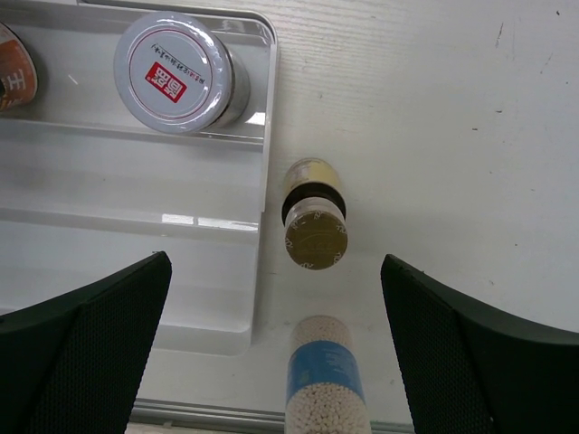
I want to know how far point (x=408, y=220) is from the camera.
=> 0.306 m
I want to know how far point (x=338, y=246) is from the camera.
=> 0.163 m
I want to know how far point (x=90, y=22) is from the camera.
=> 0.262 m
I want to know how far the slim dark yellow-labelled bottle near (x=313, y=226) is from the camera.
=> 0.161 m
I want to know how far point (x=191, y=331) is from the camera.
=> 0.337 m
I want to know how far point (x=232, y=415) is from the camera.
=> 0.373 m
